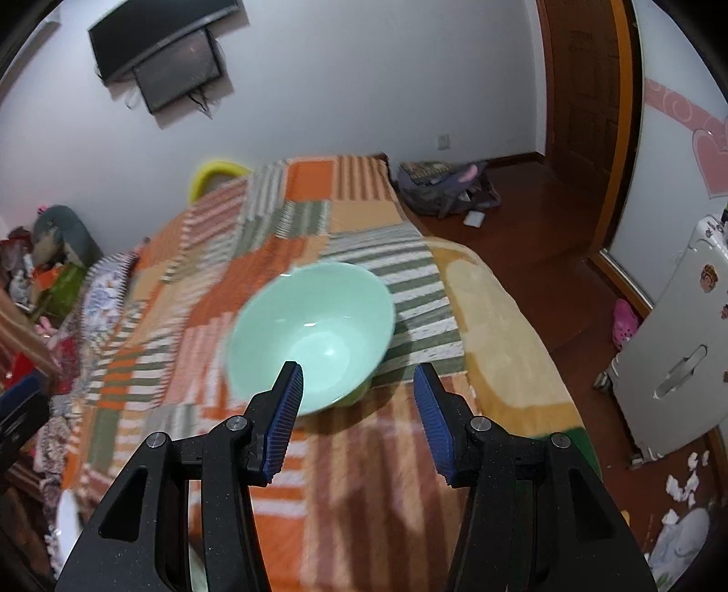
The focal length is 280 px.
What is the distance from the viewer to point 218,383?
0.25 m

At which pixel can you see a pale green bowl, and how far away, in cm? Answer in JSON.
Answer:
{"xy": [314, 335], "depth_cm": 26.8}

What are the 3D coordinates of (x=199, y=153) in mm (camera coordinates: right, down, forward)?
(-779, -746, 1100)

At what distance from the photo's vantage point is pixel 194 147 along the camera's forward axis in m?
1.07

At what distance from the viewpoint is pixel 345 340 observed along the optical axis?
0.823 feet

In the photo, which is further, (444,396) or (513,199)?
(513,199)

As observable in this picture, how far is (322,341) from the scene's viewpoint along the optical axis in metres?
0.26

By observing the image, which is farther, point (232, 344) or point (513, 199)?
point (513, 199)

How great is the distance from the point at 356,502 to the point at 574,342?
37.91 inches

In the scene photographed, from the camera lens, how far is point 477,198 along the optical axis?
126.9cm

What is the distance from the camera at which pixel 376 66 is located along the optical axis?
3.364ft

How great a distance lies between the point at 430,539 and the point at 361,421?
102 millimetres

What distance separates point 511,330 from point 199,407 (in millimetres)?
312

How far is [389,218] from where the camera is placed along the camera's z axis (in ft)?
1.53

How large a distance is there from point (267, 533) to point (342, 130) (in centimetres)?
152.3

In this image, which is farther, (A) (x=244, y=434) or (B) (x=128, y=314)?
(B) (x=128, y=314)

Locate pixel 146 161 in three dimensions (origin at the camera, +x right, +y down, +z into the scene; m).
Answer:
(-1.075, -0.723, 1.007)

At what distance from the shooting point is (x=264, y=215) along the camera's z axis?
0.53m
